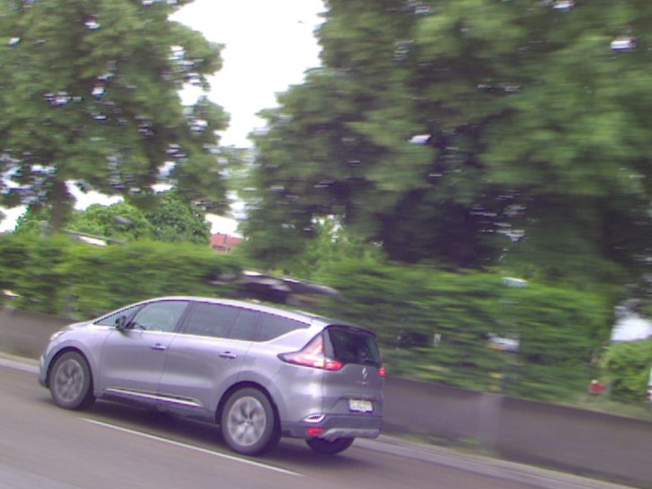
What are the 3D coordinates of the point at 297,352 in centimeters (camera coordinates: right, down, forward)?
(-30, 114, 963)

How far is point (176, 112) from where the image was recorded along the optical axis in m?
20.7

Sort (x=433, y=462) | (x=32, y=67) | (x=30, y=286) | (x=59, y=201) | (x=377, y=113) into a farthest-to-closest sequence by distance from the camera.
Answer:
(x=59, y=201) > (x=32, y=67) > (x=30, y=286) > (x=377, y=113) > (x=433, y=462)

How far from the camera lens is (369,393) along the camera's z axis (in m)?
9.52

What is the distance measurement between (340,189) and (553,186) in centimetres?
455

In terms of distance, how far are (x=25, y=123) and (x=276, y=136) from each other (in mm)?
7012

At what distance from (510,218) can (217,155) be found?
26.7ft

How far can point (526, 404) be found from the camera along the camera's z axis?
39.3ft

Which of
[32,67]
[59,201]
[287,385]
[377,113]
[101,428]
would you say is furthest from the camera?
[59,201]

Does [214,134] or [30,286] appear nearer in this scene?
[30,286]

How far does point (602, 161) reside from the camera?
13.3 meters

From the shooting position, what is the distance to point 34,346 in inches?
661

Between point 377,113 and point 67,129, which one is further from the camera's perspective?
point 67,129

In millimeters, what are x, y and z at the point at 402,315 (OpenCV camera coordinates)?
(1180, 1061, 13601)

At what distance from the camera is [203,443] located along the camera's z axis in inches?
403

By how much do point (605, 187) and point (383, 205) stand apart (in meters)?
3.83

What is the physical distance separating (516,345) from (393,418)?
3.58 metres

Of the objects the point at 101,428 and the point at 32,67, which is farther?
the point at 32,67

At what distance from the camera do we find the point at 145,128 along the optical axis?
22.6m

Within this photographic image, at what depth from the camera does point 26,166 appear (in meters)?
23.8

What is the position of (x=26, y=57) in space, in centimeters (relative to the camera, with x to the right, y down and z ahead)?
(-685, -411, 2088)

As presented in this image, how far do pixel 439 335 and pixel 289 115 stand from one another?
4.79 meters

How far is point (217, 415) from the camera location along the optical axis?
982 cm
